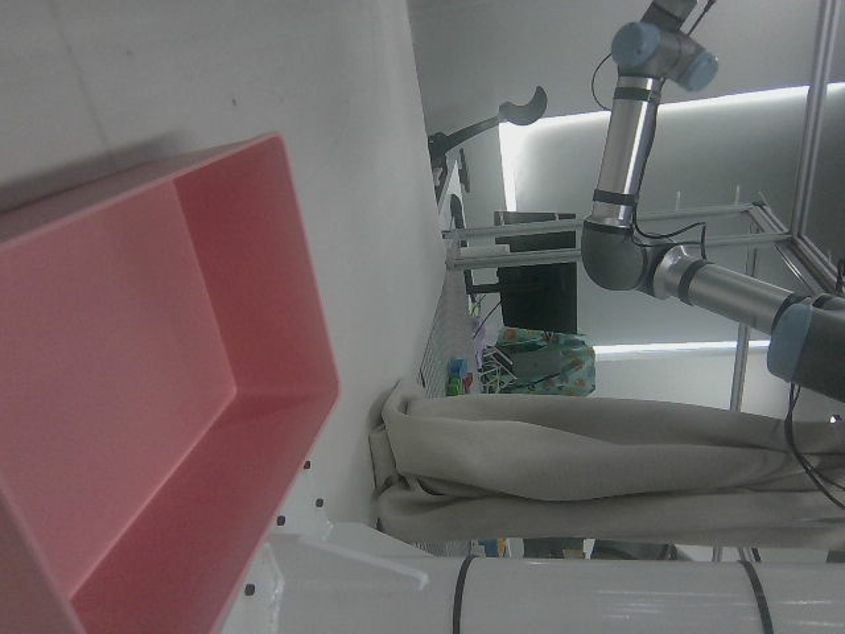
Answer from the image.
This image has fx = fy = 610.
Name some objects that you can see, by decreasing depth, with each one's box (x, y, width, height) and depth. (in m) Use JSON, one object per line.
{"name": "beige cloth", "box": [370, 382, 475, 167], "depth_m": 0.915}
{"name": "pink plastic box", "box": [0, 135, 338, 499], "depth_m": 0.477}

